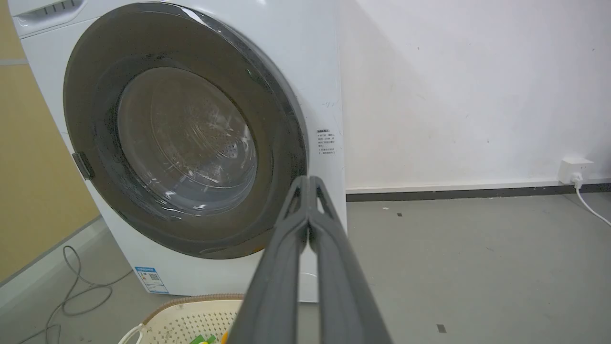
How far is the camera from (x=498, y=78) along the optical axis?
78.4 centimetres

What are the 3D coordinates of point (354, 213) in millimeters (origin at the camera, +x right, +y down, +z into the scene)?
(215, 181, 999)

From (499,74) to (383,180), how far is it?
0.549 metres

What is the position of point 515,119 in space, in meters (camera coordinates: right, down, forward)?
(0.776, -0.188, 0.829)

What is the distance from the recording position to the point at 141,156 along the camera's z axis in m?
0.515

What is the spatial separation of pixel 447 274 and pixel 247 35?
790 millimetres

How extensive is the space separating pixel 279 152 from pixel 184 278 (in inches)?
20.20

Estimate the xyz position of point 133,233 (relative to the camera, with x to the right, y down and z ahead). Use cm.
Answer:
(-43.8, 16.1, 59.2)

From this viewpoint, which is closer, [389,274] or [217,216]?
[217,216]

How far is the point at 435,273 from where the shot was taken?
0.685 meters

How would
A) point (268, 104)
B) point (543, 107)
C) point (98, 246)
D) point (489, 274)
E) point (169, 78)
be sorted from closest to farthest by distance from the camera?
1. point (268, 104)
2. point (169, 78)
3. point (489, 274)
4. point (543, 107)
5. point (98, 246)

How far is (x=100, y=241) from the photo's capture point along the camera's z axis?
104.2cm

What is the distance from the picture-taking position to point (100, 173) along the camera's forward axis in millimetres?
491

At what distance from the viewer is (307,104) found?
396mm

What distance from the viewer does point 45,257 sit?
2.886 ft

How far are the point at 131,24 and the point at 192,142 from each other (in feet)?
0.789

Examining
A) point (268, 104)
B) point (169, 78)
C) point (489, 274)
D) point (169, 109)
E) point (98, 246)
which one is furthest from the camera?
point (98, 246)

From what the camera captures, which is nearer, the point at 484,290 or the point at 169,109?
the point at 169,109

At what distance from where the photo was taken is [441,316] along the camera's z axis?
1.869 ft

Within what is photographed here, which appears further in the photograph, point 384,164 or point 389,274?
point 384,164

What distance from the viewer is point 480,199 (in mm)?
966

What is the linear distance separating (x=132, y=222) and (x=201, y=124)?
286mm

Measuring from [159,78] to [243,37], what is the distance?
0.186m
